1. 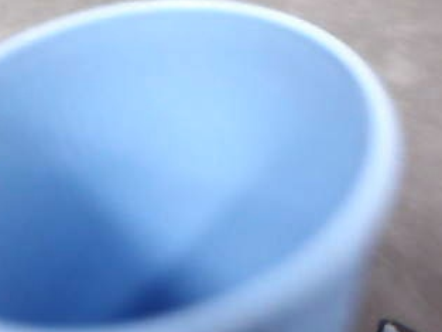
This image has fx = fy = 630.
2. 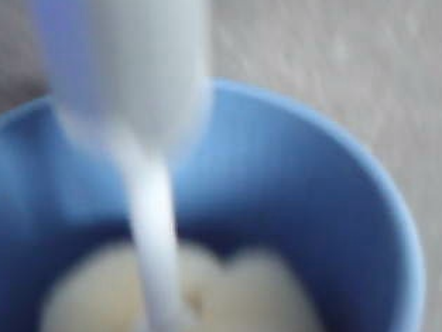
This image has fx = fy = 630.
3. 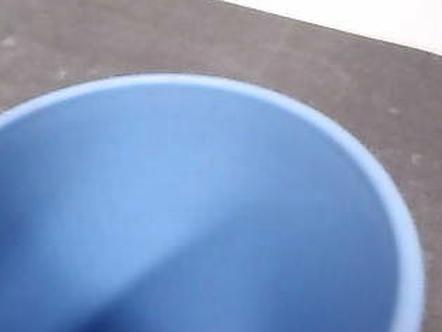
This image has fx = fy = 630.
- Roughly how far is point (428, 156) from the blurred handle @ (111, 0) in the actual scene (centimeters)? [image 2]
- Straight line: 40.3 cm.
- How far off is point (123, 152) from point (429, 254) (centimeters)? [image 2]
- It's about 48.6 cm.
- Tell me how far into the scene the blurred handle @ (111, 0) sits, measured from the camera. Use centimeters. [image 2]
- Close to 8.9 cm.
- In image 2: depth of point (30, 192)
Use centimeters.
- Approximately 11.4 cm.
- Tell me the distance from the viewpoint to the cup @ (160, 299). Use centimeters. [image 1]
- That's 15.5 cm.
